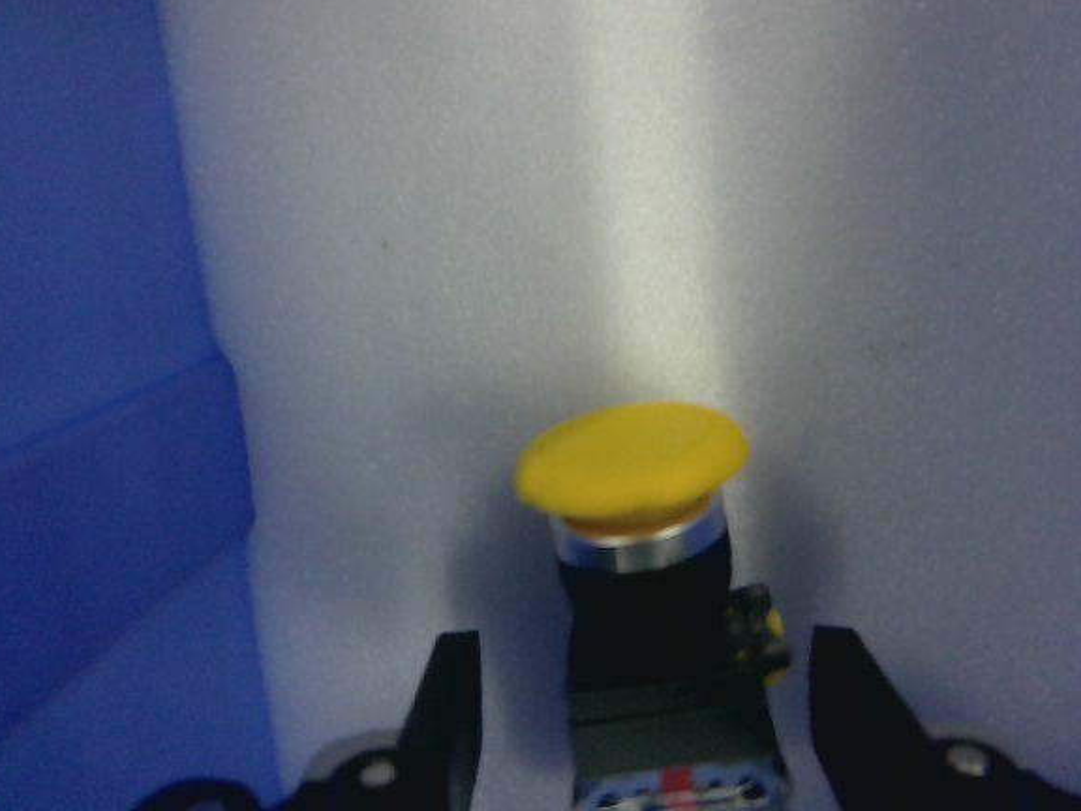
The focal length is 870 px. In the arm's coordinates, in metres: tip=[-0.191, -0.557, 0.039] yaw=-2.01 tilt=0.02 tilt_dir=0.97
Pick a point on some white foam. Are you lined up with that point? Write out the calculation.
White foam: at (815, 173)
Spot straight below the gripper: (644, 674)
Error right in the image ~ 0.032 m
Error up in the image ~ 0.090 m
Image right, in the arm's axes = (cos(yaw), sin(yaw)) = (cos(-2.01), sin(-2.01)) = (-0.425, -0.905)
Image up, in the arm's axes = (-sin(yaw), cos(yaw)) = (0.905, -0.425)
Move = error right * image right + error up * image up = 0.032 * (-0.425, -0.905) + 0.090 * (0.905, -0.425) = (0.068, -0.067) m
Target = tip + move = (-0.191, -0.557) + (0.068, -0.067) = (-0.123, -0.624) m
Distance to move = sqrt(0.068**2 + (-0.067)**2) = 0.095 m
Lined up (within 0.02 m)? 0.095 >= 0.02, so no
